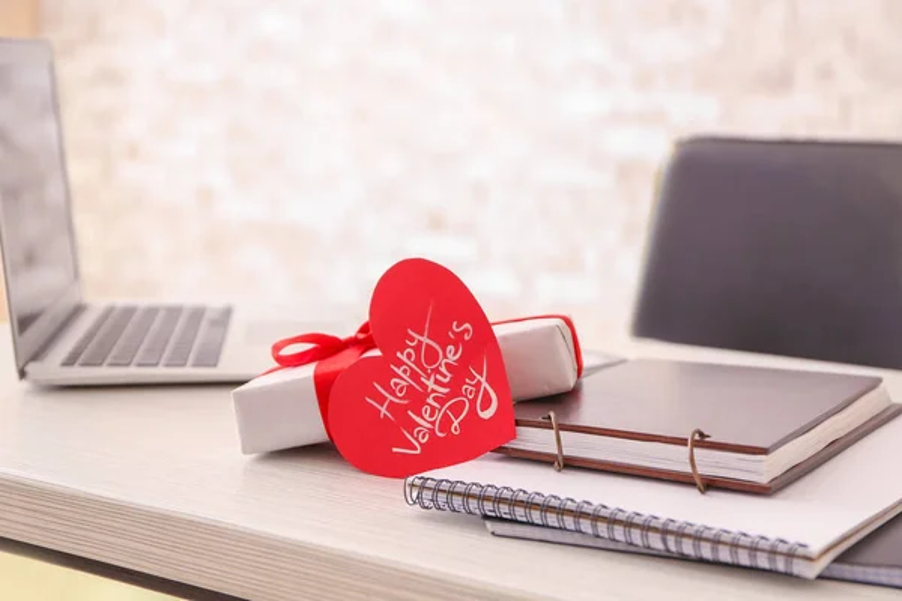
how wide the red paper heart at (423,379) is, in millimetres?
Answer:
about 114 millimetres
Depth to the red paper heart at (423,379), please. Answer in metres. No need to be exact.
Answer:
about 0.97 metres
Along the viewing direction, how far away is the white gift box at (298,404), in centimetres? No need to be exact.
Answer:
about 101 centimetres
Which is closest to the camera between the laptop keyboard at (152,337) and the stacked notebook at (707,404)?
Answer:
the stacked notebook
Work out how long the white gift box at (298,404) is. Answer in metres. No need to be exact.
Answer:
about 0.19 metres
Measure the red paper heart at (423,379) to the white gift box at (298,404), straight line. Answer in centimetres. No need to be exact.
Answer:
about 8 centimetres
